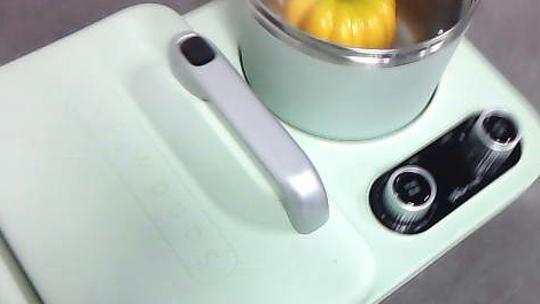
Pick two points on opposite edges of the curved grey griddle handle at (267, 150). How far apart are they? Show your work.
Physical size ≈ 14.0 cm
Edges: (177, 33), (324, 223)
Size in the image = √((324 − 177)² + (223 − 33)²) = 240 px
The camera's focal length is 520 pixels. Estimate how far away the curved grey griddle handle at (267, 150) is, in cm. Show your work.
Distance from the camera = focal length × physical size ÷ size in the image = 520 × 14.0 ÷ 240 = 30.3 cm
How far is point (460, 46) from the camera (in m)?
0.42
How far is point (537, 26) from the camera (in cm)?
52.0
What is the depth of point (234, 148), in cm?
32.3
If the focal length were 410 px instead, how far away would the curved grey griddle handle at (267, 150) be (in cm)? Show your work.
Distance from the camera = focal length × physical size ÷ size in the image = 410 × 14.0 ÷ 240 = 23.9 cm
